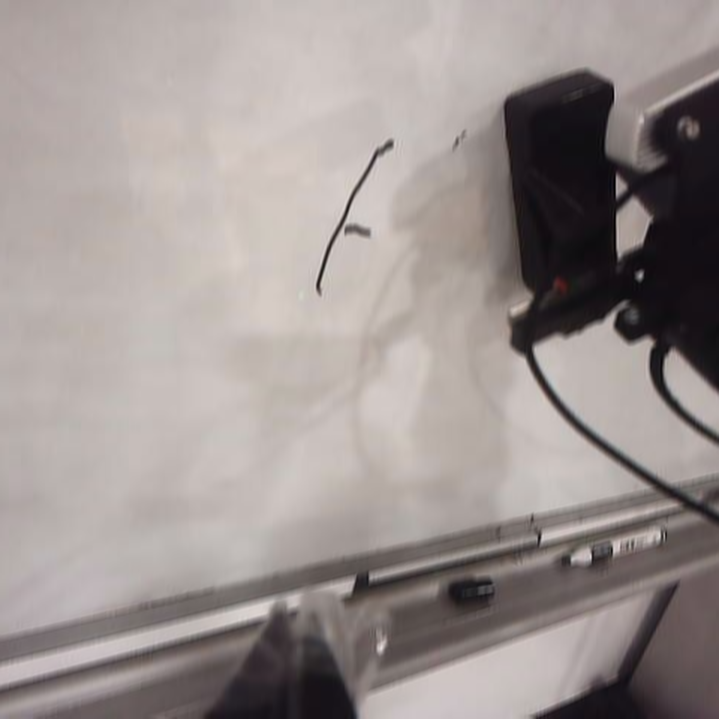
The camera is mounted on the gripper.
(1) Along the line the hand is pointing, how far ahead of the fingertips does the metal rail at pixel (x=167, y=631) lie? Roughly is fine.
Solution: about 22 centimeters
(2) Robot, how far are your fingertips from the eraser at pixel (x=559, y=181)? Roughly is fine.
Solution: about 32 centimeters
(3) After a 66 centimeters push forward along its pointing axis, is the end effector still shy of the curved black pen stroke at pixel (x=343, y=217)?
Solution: no
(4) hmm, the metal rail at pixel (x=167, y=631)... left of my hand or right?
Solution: left
